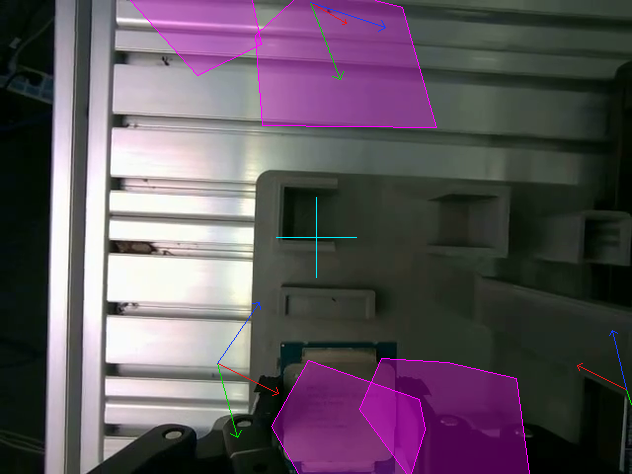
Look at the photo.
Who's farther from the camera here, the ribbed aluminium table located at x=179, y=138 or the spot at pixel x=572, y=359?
I think the ribbed aluminium table located at x=179, y=138.
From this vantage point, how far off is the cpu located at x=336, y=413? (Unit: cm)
The depth is 14.2 centimeters.
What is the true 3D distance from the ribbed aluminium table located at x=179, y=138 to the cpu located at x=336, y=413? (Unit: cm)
roughly 18.8 centimeters
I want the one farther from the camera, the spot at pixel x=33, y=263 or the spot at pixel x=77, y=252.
The spot at pixel x=33, y=263 is further.
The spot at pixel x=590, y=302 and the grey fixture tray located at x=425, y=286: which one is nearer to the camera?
Should be the spot at pixel x=590, y=302.
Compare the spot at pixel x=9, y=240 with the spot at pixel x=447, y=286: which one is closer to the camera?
The spot at pixel x=447, y=286 is closer to the camera.
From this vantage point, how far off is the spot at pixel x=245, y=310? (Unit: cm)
Depth: 25.0 centimeters.
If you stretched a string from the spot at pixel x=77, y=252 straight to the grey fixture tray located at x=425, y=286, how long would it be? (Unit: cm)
My estimate is 22.1 centimeters.
